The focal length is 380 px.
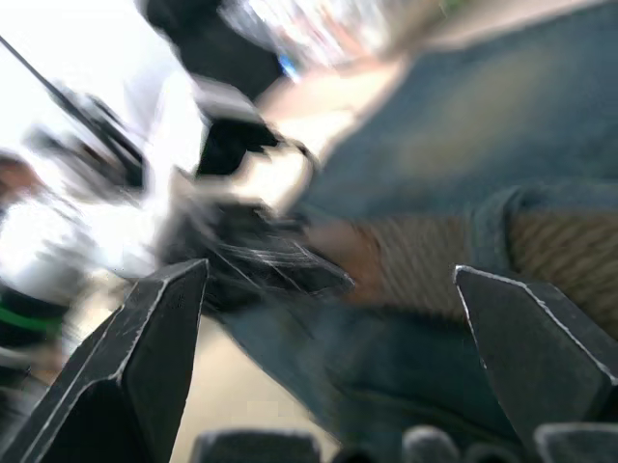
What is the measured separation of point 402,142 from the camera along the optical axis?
327 mm

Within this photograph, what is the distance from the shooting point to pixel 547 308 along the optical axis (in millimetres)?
69

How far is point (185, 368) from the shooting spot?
85mm

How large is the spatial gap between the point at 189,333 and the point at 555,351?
74mm

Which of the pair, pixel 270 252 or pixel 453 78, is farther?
pixel 453 78

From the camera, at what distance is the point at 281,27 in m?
0.61

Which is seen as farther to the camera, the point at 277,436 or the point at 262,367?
the point at 262,367

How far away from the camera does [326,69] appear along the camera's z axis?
0.60 meters

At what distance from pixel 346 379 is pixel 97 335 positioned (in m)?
0.14

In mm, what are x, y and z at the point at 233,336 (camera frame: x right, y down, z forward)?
(-53, 75, 269)

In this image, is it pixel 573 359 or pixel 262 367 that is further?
pixel 262 367

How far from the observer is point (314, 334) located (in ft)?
0.72

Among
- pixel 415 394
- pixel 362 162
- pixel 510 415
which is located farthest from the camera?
pixel 362 162

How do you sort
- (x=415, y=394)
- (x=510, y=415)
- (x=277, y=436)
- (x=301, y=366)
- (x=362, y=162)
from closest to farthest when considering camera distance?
(x=277, y=436) < (x=510, y=415) < (x=415, y=394) < (x=301, y=366) < (x=362, y=162)

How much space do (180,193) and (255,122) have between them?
0.174ft

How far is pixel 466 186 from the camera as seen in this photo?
0.773ft

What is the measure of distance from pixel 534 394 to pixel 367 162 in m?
0.28

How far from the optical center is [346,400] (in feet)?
0.58

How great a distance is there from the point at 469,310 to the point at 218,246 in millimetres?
111

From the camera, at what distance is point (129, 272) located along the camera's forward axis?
232mm

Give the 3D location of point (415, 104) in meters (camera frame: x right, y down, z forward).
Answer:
(0.103, -0.120, 0.363)

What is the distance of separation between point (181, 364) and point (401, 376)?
113mm

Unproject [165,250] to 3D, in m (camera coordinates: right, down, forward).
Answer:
(-0.072, 0.010, 0.192)
